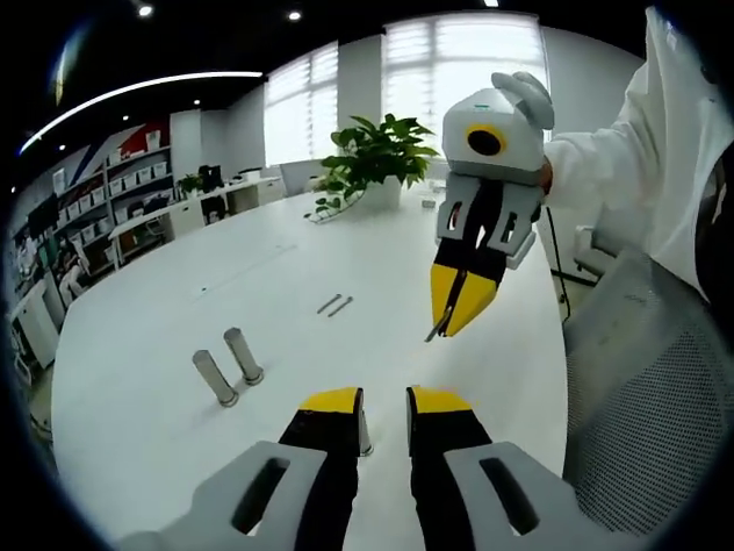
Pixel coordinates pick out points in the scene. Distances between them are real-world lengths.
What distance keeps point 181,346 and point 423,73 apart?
2780 mm

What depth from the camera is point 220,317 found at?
0.33 m

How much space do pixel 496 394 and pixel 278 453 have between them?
0.22 m

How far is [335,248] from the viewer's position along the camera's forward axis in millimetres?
551

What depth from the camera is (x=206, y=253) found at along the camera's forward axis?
579mm

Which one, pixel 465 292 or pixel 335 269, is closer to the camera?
pixel 465 292

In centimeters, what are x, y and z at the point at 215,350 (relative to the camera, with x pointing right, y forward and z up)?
(-20.0, 26.7, -9.6)

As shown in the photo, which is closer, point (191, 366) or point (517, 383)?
point (517, 383)

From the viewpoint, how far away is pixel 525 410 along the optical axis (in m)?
0.17

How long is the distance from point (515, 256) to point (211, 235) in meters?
0.88

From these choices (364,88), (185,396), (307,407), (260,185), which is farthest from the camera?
(260,185)

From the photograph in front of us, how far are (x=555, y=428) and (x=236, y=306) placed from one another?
0.45 m

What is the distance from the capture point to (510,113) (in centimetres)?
10.6

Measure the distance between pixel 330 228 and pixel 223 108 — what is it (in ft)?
17.93

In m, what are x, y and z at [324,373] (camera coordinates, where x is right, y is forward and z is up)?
(-0.046, 0.243, -0.103)

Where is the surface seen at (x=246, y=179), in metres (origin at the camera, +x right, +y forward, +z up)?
(-1.748, 3.067, 1.382)

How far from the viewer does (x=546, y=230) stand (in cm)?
181.5

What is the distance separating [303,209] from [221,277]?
54.8 cm

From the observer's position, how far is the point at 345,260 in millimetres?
486

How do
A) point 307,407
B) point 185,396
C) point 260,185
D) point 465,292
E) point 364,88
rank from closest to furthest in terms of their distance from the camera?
point 307,407 → point 465,292 → point 185,396 → point 364,88 → point 260,185

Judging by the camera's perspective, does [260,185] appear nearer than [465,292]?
No

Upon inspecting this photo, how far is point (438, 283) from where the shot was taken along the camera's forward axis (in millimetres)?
168

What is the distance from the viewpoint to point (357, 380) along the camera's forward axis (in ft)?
0.77
